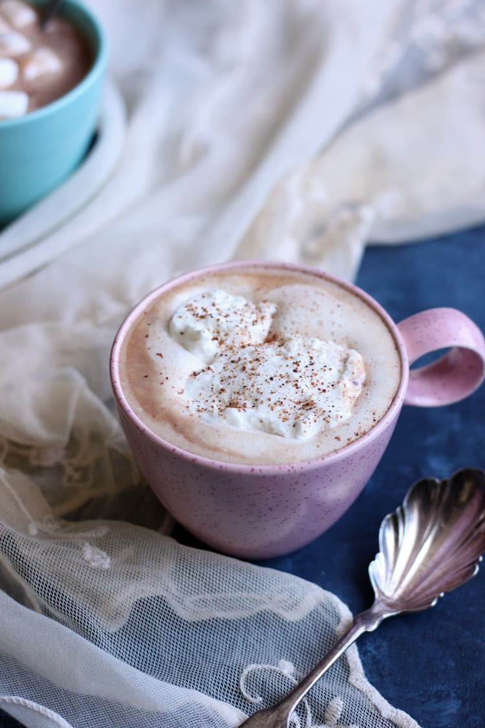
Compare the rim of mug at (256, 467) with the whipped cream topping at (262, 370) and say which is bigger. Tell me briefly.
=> bigger is the rim of mug
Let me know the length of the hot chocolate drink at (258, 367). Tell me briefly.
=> I'd guess 9.1 centimeters.
